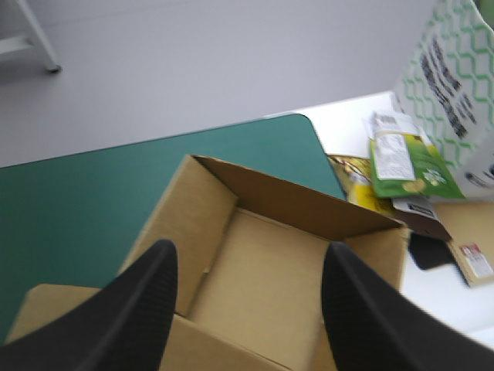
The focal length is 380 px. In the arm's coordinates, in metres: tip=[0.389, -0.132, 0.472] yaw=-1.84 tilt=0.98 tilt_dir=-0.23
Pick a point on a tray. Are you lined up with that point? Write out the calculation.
Tray: at (262, 278)
Going straight down, the gripper lands: below the picture
Gap right in the picture ≈ 0.001 m
Gap up in the picture ≈ 0.138 m
Picture right, in the arm's axes = (cos(yaw), sin(yaw)) = (cos(-1.84), sin(-1.84)) = (-0.266, -0.964)
Picture up, in the arm's axes = (-sin(yaw), cos(yaw)) = (0.964, -0.266)
Move = gap right · picture right + gap up · picture up = 0.001 · (-0.266, -0.964) + 0.138 · (0.964, -0.266) = (0.133, -0.038) m
Target = tip + move = (0.389, -0.132) + (0.133, -0.038) = (0.522, -0.170) m
Distance to move = √(0.133² + (-0.038)²) = 0.138 m
Lined up (within 0.02 m)? 0.138 ≥ 0.02, so no
